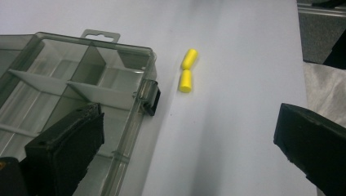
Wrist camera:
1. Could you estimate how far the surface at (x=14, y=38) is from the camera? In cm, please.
21.3 cm
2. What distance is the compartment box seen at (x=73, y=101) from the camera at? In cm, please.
16.6 cm
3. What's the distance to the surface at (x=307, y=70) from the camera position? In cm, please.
26.5 cm
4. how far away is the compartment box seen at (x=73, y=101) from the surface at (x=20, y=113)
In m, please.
0.075 m
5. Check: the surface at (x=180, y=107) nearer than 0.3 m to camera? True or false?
true
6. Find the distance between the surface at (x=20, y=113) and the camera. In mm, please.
188 mm
